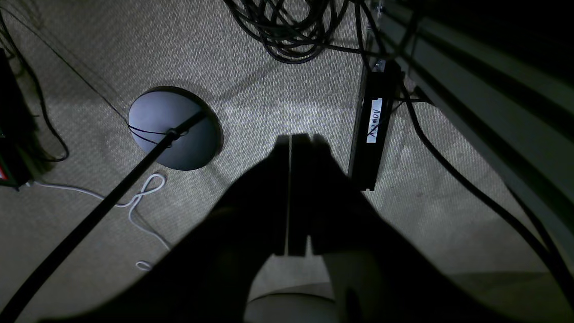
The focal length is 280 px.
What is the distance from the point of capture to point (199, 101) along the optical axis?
39.5cm

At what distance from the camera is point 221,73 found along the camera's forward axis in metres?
0.37

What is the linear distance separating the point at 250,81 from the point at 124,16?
6.60 inches

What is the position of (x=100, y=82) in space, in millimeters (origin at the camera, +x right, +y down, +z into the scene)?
(-261, -111, 406)

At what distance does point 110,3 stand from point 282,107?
23.9 cm

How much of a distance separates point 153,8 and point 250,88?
0.14m

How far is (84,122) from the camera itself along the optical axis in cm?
44.8

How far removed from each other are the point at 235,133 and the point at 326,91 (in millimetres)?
146

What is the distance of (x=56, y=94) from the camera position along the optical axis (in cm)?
42.7

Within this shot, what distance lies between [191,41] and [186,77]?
1.87 inches

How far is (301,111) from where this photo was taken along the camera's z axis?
0.38 meters

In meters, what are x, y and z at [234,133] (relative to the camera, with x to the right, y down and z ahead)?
(-0.077, -0.041, 0.415)

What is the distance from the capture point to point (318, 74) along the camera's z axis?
1.164 feet

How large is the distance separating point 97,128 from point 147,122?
0.10 meters

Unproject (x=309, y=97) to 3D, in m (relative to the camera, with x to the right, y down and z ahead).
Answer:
(0.031, -0.085, 0.372)

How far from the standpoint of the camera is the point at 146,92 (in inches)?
15.73

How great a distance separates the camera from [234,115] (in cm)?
40.1

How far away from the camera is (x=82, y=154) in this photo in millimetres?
484
